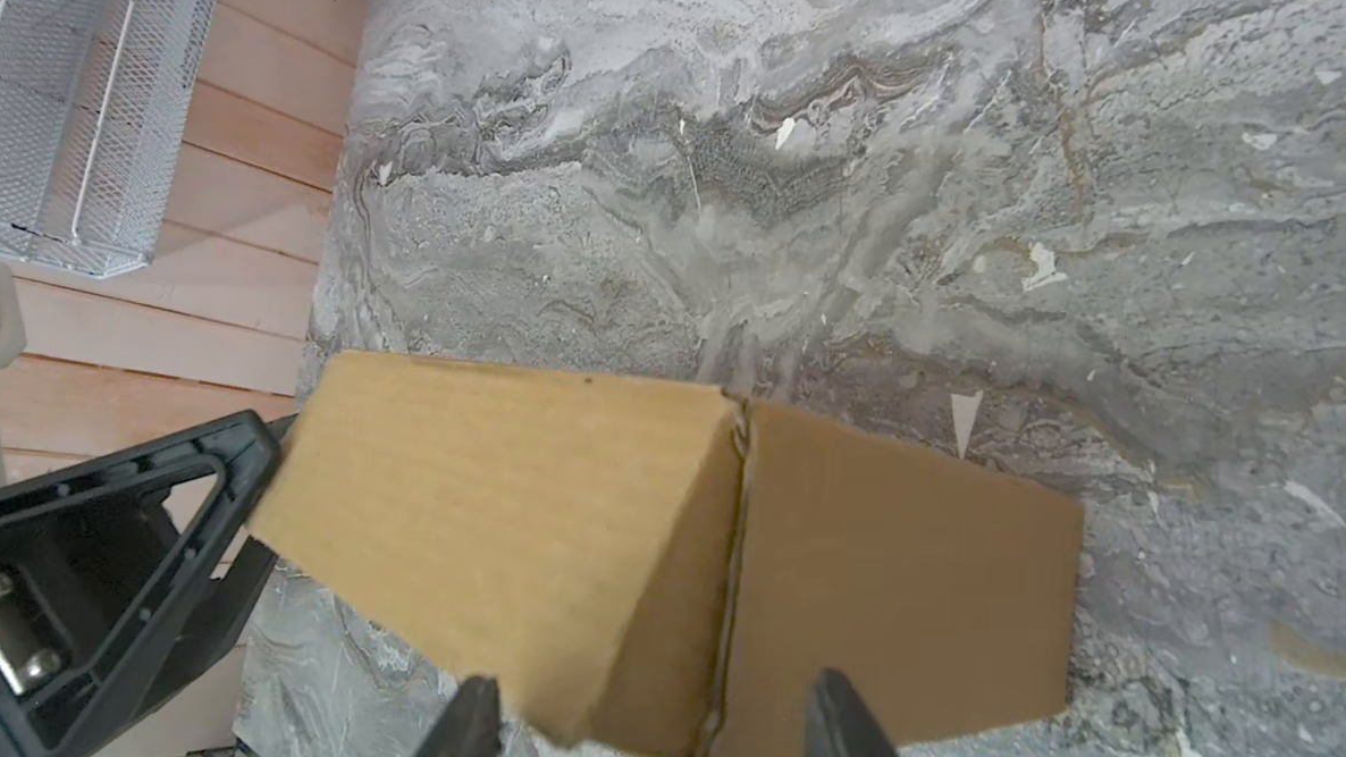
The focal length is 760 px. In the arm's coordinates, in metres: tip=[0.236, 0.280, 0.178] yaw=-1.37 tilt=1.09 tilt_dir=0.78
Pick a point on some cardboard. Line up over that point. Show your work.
Cardboard: pixel (645, 546)
Going straight down, the gripper lands at: (685, 706)
Error right in the image ≈ -0.003 m
Error up in the image ≈ 0.018 m
Image right, in the arm's axes = (cos(yaw), sin(yaw)) = (cos(-1.37), sin(-1.37)) = (0.199, -0.980)
Image up, in the arm's axes = (-sin(yaw), cos(yaw)) = (0.980, 0.199)
Move = error right × image right + error up × image up = -0.003 × (0.199, -0.980) + 0.018 × (0.980, 0.199) = (0.017, 0.007) m
Goal = tip + move = (0.236, 0.280) + (0.017, 0.007) = (0.253, 0.287) m
Distance to move = √(0.017² + 0.007²) = 0.018 m
Lined up before the move (within 0.02 m)? 0.018 < 0.02, so yes
